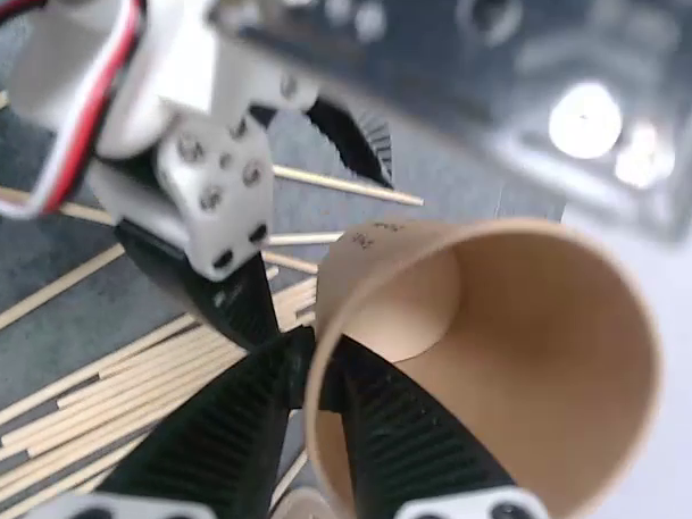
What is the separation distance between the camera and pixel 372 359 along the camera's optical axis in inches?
4.69

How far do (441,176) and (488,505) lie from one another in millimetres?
423

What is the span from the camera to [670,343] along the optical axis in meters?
0.428

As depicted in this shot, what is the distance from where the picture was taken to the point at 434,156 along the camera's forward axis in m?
0.470

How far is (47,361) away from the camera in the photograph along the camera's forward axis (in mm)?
269

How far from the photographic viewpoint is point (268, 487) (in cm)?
10.0

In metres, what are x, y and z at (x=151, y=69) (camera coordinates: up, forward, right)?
(0.031, 0.083, -0.031)

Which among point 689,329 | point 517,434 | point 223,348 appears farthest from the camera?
point 689,329

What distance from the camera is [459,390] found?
0.185m

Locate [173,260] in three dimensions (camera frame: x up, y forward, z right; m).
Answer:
(0.000, 0.120, -0.040)

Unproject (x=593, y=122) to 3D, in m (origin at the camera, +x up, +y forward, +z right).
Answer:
(0.014, 0.053, 0.025)

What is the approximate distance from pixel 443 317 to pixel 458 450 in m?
0.122

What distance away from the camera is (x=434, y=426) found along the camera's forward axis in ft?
0.318

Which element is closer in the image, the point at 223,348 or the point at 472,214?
the point at 223,348

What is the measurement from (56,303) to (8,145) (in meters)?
0.082

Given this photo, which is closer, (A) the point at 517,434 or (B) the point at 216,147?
(B) the point at 216,147

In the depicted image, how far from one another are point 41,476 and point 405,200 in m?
0.321

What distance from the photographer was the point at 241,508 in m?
0.081

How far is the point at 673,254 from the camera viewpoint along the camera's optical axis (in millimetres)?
438

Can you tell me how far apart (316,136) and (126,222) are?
11.01 inches

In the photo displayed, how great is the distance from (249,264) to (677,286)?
0.424 m

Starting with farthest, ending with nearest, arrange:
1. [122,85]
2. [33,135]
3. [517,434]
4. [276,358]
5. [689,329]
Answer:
[689,329], [33,135], [517,434], [276,358], [122,85]
